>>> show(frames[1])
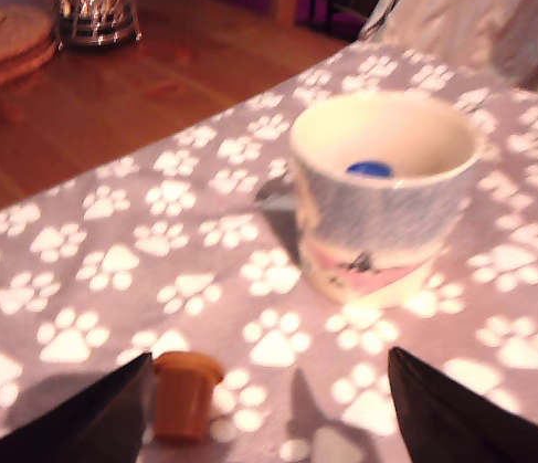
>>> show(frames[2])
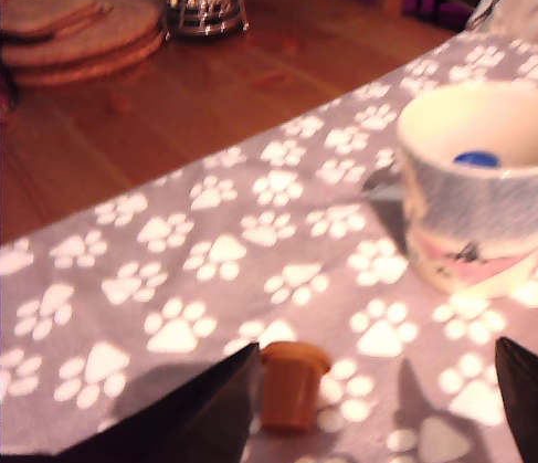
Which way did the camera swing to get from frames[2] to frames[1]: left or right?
right
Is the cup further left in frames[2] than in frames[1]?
no
